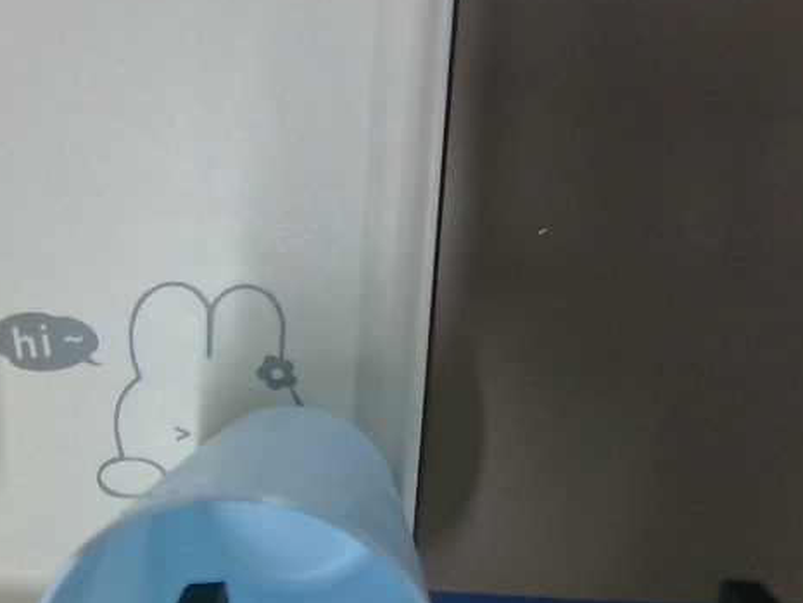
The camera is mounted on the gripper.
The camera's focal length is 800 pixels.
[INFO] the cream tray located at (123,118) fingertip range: 5.8 inches
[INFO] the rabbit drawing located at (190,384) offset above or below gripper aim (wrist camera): Up: 1.2 inches
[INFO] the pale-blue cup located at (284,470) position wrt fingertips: Left: 1.5 inches / up: 1.0 inches / forward: 0.1 inches
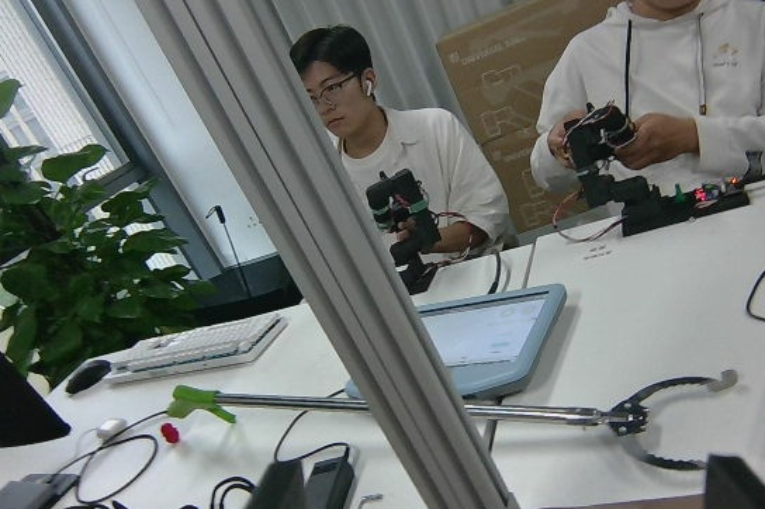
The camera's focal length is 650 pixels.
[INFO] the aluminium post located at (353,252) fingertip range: 11.0 inches
